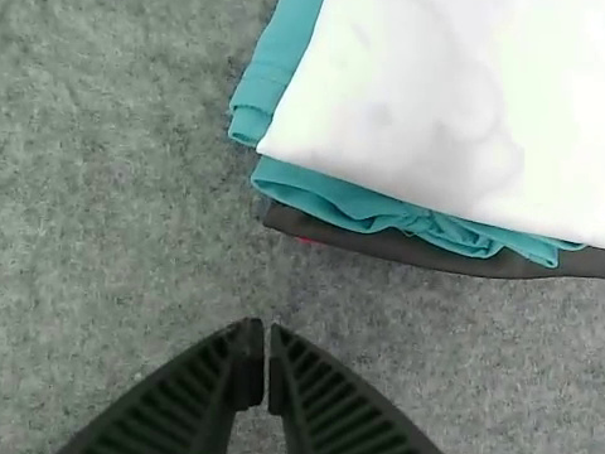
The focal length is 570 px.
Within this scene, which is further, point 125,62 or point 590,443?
point 590,443

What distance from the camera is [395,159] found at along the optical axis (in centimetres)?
19.3

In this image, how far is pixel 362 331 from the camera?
264mm

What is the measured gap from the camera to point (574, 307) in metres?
0.281

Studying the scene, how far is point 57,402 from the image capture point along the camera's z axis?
0.244 metres

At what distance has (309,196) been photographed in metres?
0.225

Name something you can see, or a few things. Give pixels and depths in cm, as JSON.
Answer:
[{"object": "dark shirt", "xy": [454, 260], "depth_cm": 23.7}]

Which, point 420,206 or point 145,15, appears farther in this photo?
point 145,15

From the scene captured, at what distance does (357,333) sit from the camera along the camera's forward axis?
0.264 meters

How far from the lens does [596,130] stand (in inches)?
7.66

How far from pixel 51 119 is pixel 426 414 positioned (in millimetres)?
216

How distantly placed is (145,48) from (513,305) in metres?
0.208

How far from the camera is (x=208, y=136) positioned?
255 mm

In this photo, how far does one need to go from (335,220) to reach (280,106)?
0.051 m

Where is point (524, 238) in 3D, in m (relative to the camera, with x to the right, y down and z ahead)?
(0.083, 0.004, 0.212)

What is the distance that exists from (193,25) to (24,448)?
197 mm

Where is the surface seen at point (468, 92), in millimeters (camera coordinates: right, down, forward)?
(56, -45, 193)

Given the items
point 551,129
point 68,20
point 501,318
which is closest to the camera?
point 551,129
